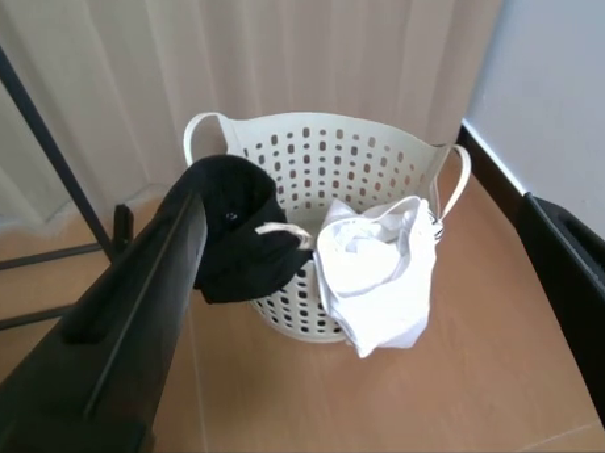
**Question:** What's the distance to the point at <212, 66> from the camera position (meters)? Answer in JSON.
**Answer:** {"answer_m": 0.956}

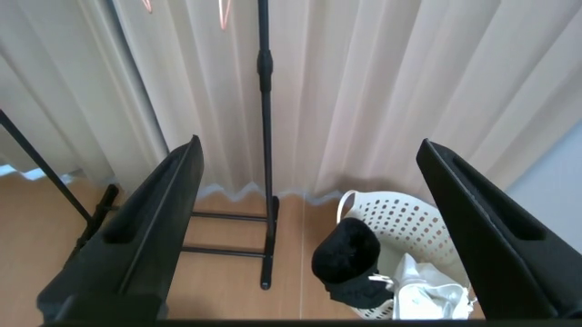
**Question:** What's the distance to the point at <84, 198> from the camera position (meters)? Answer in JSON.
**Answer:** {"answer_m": 1.367}

